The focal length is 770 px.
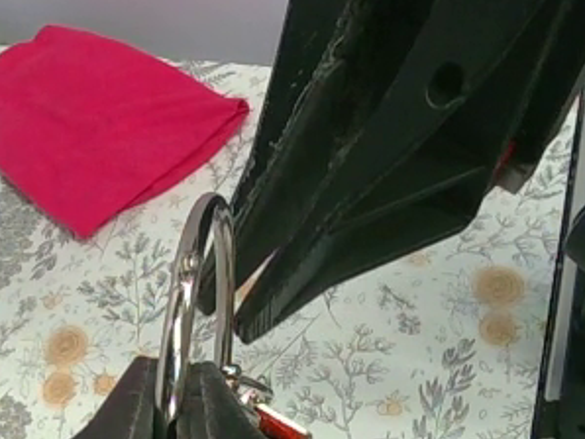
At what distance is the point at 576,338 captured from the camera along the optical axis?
581 millimetres

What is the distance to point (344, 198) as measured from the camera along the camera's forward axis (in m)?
0.189

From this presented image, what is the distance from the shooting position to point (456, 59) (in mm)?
168

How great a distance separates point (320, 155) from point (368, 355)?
1.383 ft

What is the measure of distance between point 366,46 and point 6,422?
0.507 m

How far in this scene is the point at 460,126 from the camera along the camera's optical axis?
200 mm

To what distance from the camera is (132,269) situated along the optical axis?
2.211ft

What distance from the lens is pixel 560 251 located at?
2.160ft

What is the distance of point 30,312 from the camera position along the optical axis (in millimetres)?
651

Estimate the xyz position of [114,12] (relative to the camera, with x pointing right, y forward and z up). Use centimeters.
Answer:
(-21.1, 90.0, 24.4)

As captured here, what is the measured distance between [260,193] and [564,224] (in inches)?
21.11

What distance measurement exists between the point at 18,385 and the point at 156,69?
38.5 cm

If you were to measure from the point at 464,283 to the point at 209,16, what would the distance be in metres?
0.432

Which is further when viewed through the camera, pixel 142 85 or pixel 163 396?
pixel 142 85

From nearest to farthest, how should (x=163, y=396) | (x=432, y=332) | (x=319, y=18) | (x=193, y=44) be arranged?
(x=163, y=396)
(x=319, y=18)
(x=432, y=332)
(x=193, y=44)

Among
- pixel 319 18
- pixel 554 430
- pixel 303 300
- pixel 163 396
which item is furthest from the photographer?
pixel 554 430

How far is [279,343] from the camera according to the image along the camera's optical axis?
0.611 m

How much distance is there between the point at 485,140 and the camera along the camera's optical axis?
0.202 metres

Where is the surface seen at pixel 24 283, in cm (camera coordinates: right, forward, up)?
(-24.6, 67.4, -5.8)

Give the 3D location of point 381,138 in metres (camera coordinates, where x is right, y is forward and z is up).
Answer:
(0.020, 0.180, 0.018)

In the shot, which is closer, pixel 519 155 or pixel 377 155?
pixel 377 155

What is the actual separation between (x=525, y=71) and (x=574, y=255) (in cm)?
35.3

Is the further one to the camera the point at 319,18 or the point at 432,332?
the point at 432,332
